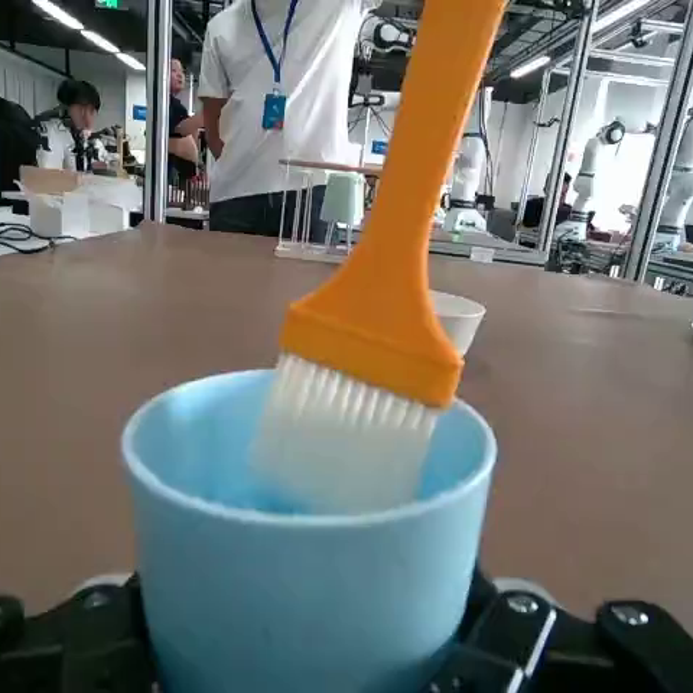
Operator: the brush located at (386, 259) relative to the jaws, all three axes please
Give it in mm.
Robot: Right by 16 mm, up by 75 mm and back by 38 mm
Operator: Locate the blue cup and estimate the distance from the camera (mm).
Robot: (306, 562), 74 mm
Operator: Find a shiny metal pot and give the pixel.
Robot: I can't see the shiny metal pot here.
